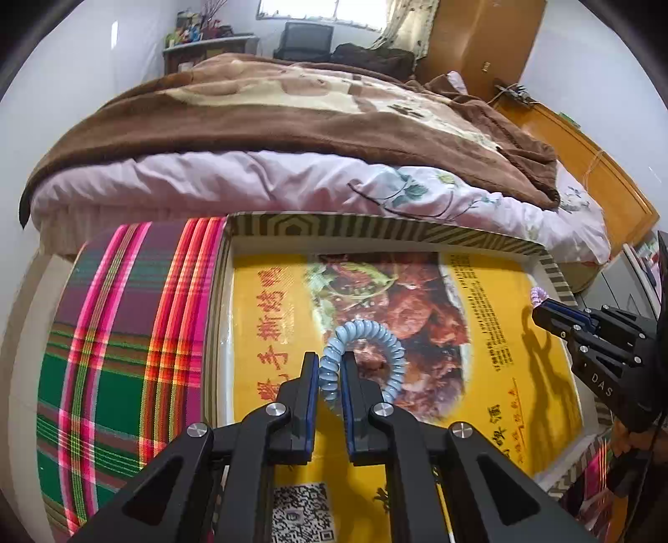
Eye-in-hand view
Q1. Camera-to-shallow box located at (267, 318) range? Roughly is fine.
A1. 6 inches

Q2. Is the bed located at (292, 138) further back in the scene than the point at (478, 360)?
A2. yes

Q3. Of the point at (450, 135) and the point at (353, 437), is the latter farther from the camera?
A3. no

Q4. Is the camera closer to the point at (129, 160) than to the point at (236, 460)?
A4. no

